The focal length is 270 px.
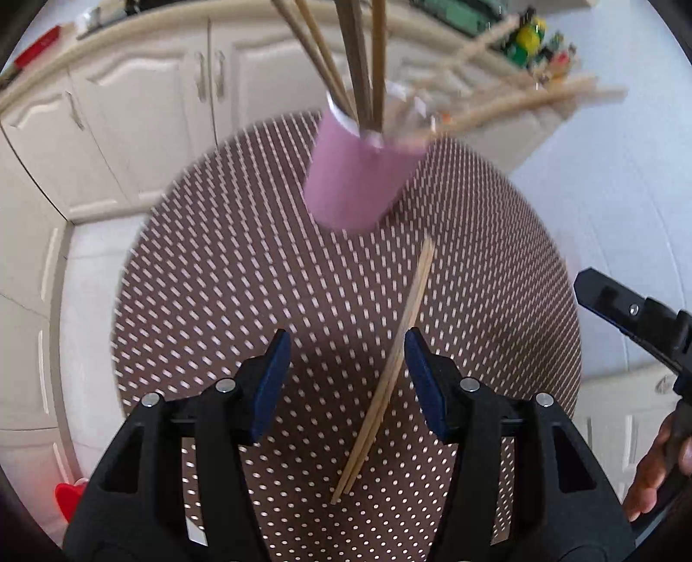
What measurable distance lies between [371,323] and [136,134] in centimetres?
77.5

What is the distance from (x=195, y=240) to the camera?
0.20m

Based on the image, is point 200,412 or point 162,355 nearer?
point 200,412

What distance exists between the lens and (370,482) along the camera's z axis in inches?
6.20

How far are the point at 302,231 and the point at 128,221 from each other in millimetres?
1026

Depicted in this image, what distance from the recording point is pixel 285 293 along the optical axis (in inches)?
7.86

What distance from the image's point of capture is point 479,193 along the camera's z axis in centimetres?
31.3

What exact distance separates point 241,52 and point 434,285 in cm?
59.1

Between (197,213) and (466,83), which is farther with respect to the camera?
(466,83)

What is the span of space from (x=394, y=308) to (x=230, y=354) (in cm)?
13.5

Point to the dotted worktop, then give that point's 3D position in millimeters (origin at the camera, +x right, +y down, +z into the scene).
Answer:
(216, 281), at (-100, 11, 188)

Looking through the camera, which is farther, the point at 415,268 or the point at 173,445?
the point at 415,268

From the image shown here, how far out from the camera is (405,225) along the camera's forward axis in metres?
0.26

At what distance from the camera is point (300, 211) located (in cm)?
23.0

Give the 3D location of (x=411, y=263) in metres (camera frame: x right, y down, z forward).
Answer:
(0.058, -0.003, 0.239)

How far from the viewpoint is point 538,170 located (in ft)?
2.84

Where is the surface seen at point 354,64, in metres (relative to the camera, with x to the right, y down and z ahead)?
(0.003, -0.096, 0.100)

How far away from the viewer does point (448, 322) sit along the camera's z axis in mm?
228
